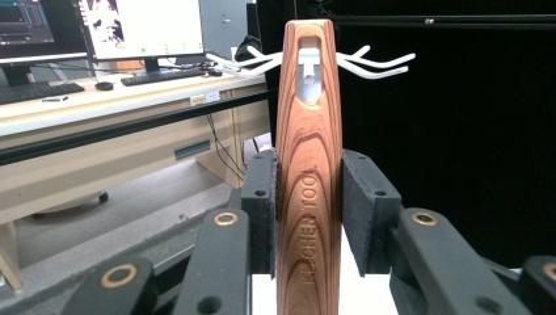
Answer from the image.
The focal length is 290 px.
I need to know: is the wooden handle seen at <308, 196> nearer the camera than point <396, 259> is? Yes or no? -> no
Does point <206, 145> fall at a range of less than 4 m from the camera? Yes or no? -> yes
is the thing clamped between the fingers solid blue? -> No, it's brown with a wood-grain look.
How far does point <117, 246> lie from the point of view of this shot? -> roughly 1.48 m
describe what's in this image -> A dark gripper holds a brown wood-grain piece marked as a kitchen tool in front of a white rack with hooks, with a desk and monitors in the background.
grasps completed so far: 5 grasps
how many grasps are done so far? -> 5 grasps are done so far.
